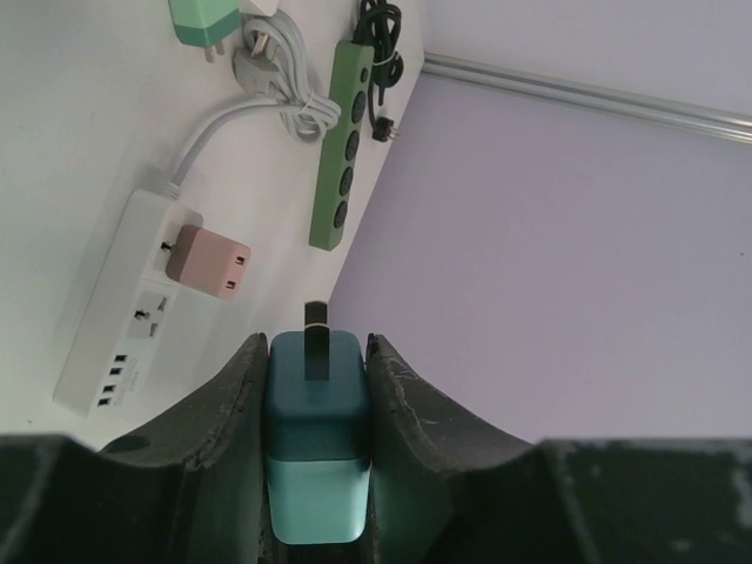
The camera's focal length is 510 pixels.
Operator: From the camera, how far is the plug at x=209, y=259? Tell me briefly.
Robot: Measured from the camera, the plug at x=209, y=259 is 0.344 meters away.
Operator: Determine whether the plug at x=209, y=259 is narrower than 0.026 meters. Reply YES or NO.
Robot: NO
